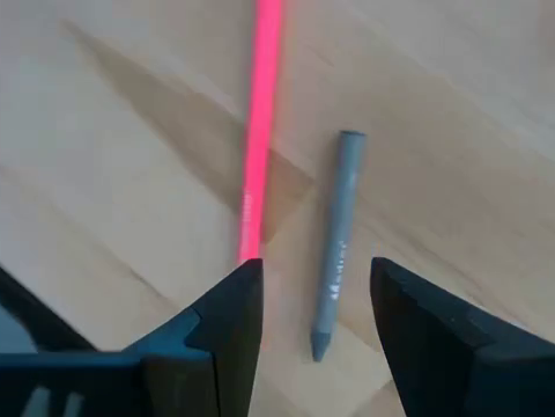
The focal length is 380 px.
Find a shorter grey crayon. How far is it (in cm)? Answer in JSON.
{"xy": [337, 250], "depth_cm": 13.5}
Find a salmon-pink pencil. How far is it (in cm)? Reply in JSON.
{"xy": [260, 127], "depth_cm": 13.2}
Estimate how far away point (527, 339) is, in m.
0.062
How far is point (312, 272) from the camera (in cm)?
14.3
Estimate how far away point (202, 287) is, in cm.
15.8
